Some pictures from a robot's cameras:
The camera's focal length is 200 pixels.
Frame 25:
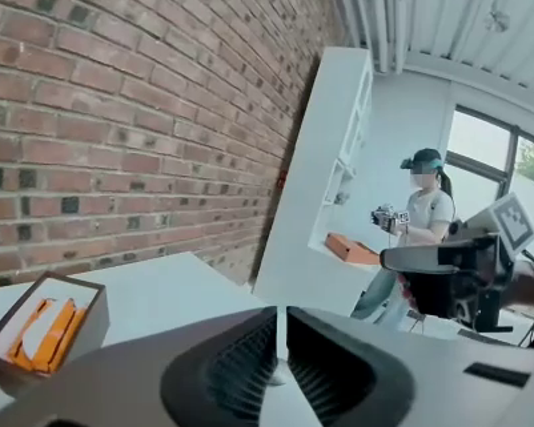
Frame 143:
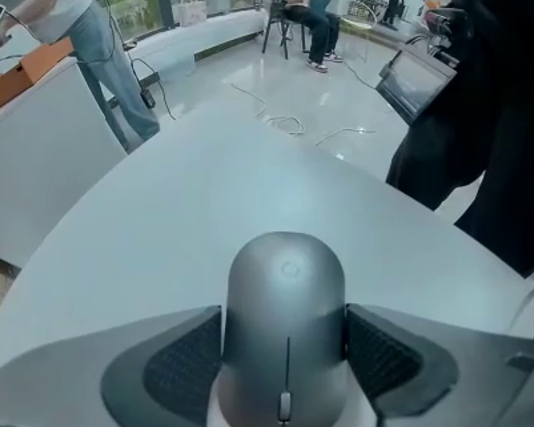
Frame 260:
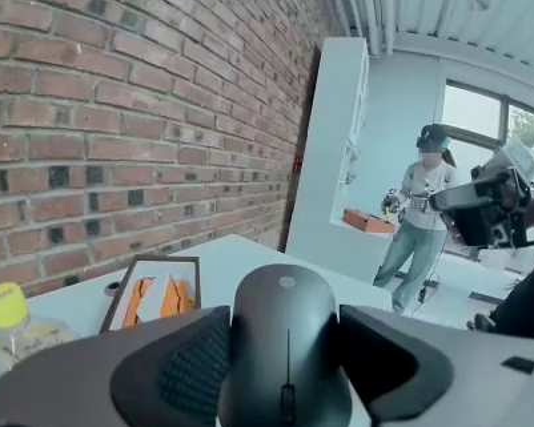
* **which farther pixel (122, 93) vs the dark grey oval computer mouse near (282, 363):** Pixel (122, 93).
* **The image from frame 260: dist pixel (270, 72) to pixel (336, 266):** 112.4 cm.
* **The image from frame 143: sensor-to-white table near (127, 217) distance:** 13.9 cm.
